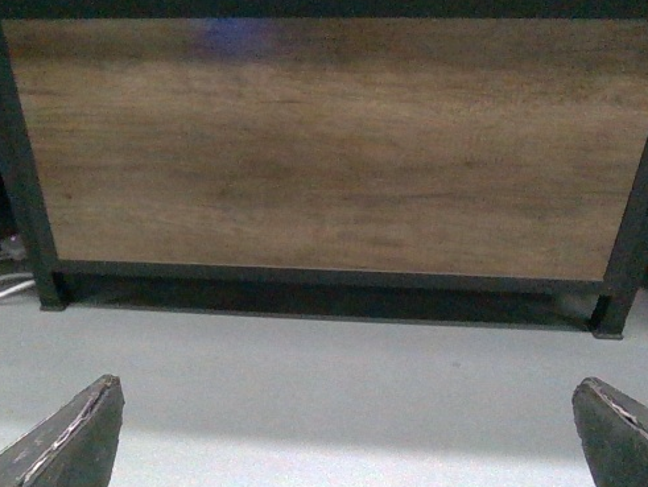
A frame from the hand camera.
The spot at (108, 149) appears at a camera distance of 83.4 cm.
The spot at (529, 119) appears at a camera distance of 78.2 cm.
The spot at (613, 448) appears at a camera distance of 8.9 cm.
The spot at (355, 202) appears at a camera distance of 85.6 cm.
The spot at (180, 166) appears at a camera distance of 84.1 cm.
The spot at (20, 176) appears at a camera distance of 86.7 cm.
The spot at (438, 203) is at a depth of 85.0 cm.
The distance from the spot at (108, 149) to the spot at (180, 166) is 11.7 cm.
